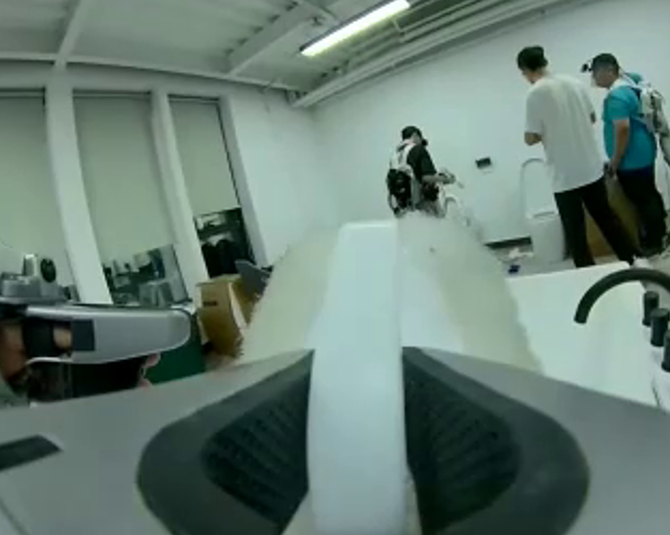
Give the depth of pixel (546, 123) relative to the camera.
Looks like 1.76 m.
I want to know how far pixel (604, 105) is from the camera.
Its depth is about 1.81 m.
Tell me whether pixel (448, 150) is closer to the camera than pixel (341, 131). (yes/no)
yes
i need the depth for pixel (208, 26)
I'd estimate 2.42 m.
